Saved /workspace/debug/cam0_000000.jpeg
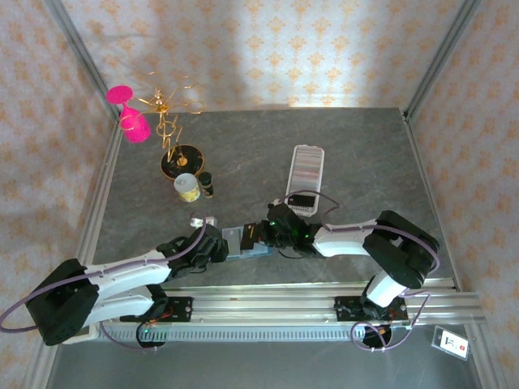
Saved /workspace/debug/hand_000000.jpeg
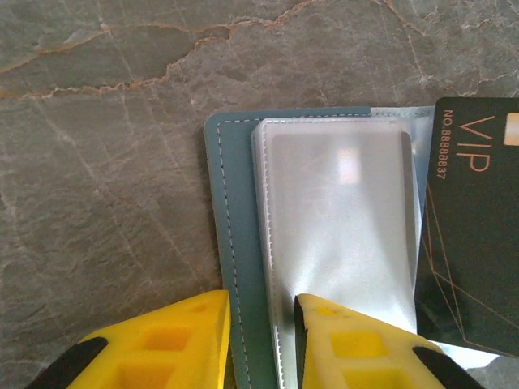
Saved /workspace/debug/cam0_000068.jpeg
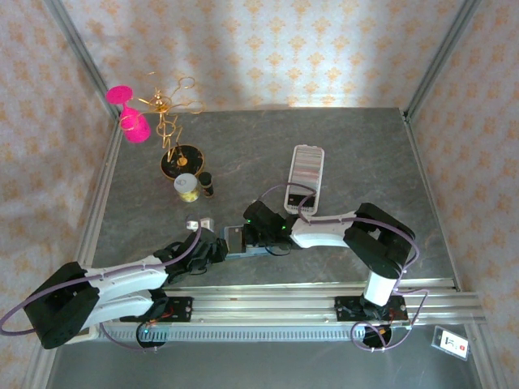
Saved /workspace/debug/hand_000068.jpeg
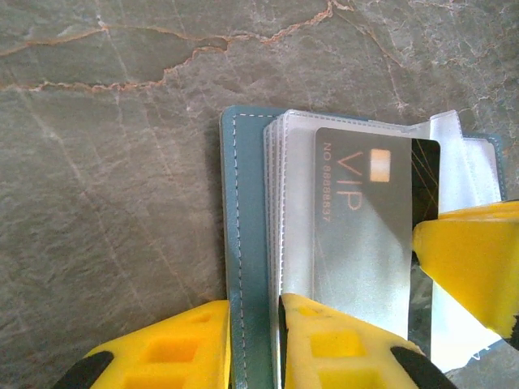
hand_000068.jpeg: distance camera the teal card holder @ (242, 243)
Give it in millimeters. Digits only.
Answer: 92
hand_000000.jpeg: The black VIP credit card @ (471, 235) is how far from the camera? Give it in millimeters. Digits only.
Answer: 105
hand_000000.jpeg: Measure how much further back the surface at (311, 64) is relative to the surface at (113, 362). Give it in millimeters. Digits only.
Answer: 53
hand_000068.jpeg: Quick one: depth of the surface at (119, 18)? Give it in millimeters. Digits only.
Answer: 88
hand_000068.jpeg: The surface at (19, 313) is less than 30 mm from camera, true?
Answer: No
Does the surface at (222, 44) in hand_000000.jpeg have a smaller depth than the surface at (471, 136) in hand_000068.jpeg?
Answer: Yes
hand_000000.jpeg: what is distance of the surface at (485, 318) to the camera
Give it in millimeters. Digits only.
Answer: 100
